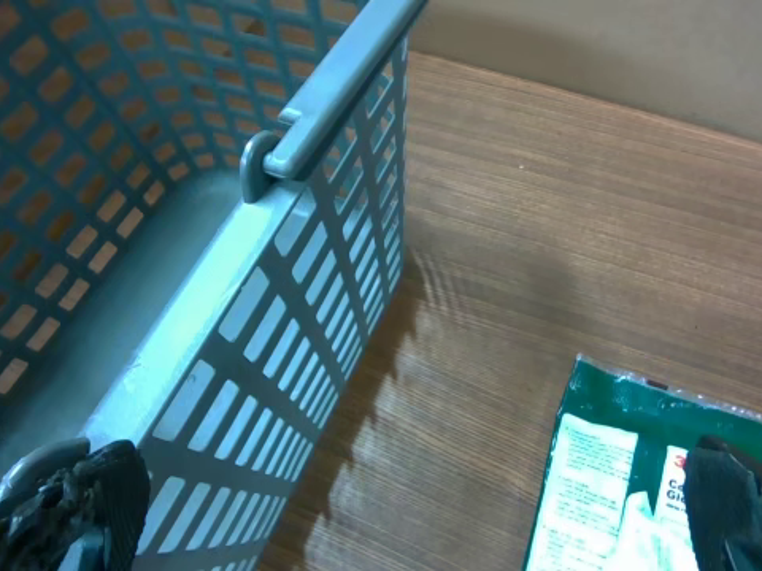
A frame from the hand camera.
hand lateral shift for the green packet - right: 150 mm
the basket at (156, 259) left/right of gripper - left
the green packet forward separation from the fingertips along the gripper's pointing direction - 211 mm
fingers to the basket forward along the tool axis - 333 mm
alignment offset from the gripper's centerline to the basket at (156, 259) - left: 224 mm / down: 100 mm
